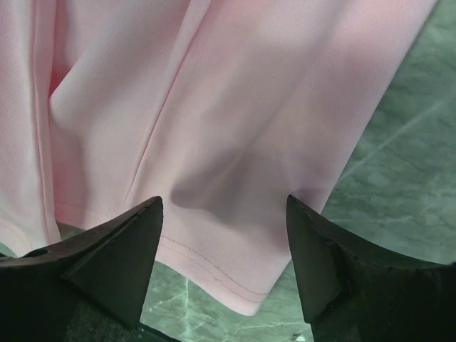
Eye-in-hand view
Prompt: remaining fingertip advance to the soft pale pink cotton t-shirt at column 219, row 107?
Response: Approx. 2.9 centimeters.

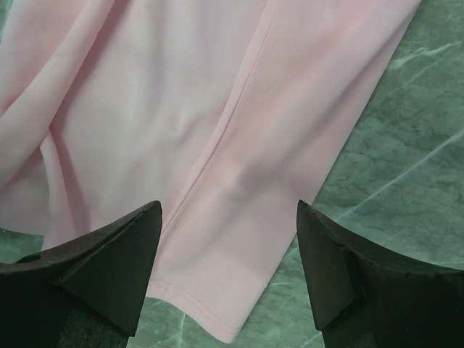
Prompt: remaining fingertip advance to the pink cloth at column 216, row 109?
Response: Approx. 8.1 centimeters.

